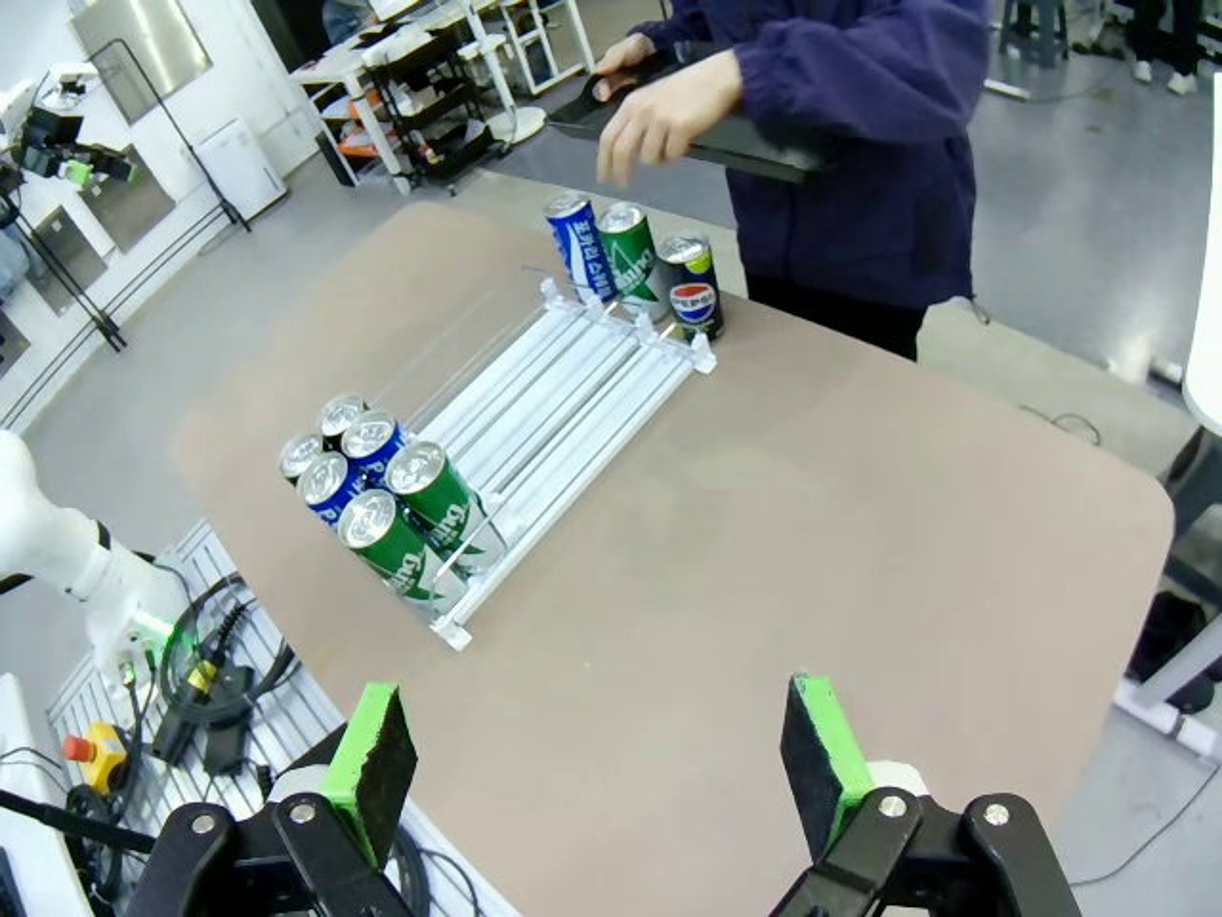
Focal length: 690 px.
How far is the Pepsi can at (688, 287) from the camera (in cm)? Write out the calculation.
Physical size ≈ 4.7 cm
Endpoints: (669, 293), (716, 281)
Size in pixels = √((716 − 669)² + (293 − 281)²) = 49 px
Distance = focal length × physical size ÷ size in pixels = 690 × 4.7 ÷ 49 = 66.2 cm
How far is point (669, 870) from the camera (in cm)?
43.7
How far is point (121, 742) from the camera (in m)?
0.75
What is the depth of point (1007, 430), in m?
0.56
